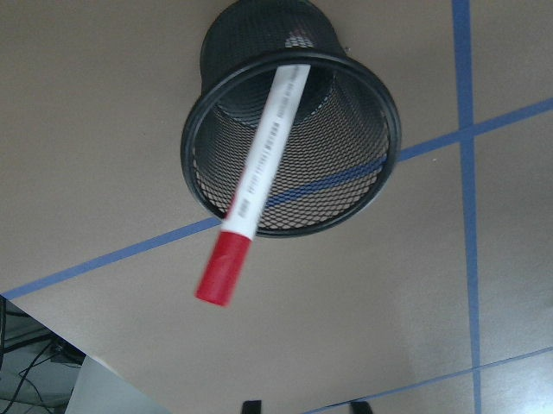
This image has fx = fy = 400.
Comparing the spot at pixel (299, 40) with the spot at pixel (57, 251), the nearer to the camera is the spot at pixel (299, 40).
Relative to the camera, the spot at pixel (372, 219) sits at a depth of 13.0 inches.
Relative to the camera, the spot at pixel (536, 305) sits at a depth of 17.5 inches.
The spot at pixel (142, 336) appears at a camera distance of 16.1 inches.
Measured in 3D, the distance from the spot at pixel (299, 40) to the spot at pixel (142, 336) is 13.4 inches.
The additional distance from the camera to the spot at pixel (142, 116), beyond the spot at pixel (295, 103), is 3.3 inches.
